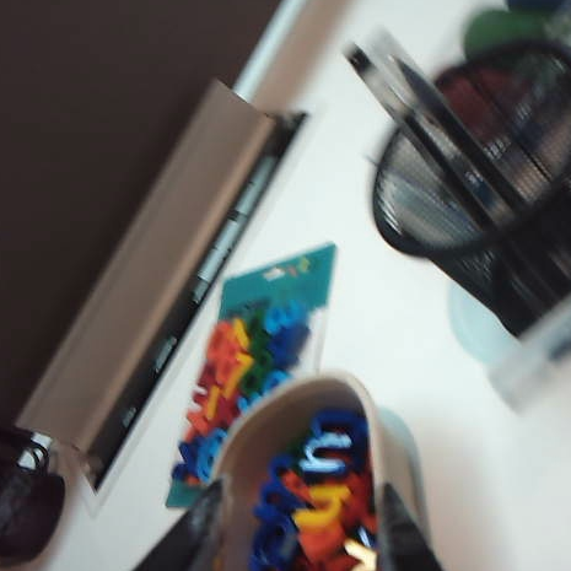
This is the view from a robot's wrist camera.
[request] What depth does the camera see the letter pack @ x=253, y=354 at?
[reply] Around 383 millimeters
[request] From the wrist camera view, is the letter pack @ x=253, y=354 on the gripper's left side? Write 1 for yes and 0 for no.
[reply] 1
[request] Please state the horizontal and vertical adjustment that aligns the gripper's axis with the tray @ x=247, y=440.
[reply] 50 millimeters left and 139 millimeters down
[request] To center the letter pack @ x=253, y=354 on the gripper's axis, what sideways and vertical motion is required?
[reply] 63 millimeters left and 150 millimeters down
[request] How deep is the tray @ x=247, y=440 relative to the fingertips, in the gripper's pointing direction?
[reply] Around 154 millimeters
